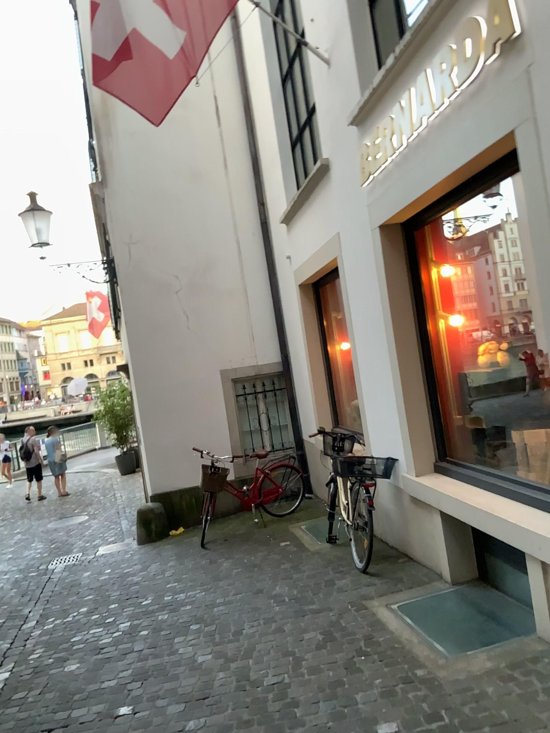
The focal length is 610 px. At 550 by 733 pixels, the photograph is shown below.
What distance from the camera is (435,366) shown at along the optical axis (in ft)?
15.5

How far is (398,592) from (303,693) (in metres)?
1.39

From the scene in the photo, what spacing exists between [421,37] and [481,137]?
858 mm

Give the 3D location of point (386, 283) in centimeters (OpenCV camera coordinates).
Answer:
(86, -57, 467)

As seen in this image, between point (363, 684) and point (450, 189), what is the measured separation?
2.76 meters

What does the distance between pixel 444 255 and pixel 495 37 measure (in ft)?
6.17

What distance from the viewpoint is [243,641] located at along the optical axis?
3.85 metres

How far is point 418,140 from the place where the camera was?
368cm

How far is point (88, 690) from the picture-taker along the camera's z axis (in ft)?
11.9

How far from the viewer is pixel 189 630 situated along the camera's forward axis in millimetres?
4238

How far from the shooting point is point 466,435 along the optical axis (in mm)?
4711

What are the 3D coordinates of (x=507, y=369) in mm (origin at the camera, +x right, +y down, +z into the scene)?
(1664, 78, 4359)

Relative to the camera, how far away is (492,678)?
9.34 feet

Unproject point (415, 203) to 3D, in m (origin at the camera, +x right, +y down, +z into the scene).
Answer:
(0.91, -1.00, 3.94)

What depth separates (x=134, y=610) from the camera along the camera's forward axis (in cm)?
493

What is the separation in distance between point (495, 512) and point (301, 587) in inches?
76.0

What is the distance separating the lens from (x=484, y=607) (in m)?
3.68
